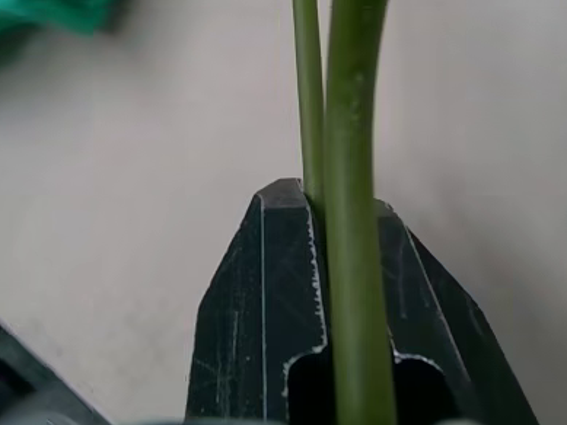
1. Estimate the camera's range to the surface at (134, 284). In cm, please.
Approximately 15.9 cm.
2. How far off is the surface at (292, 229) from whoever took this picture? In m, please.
Roughly 0.073 m.
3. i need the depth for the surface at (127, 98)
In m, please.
Approximately 0.158 m.
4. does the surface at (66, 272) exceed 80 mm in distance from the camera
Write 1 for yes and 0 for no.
1
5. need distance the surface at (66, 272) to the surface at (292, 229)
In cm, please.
Estimated: 11.7 cm.
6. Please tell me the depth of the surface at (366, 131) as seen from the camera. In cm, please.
That's 6.4 cm.
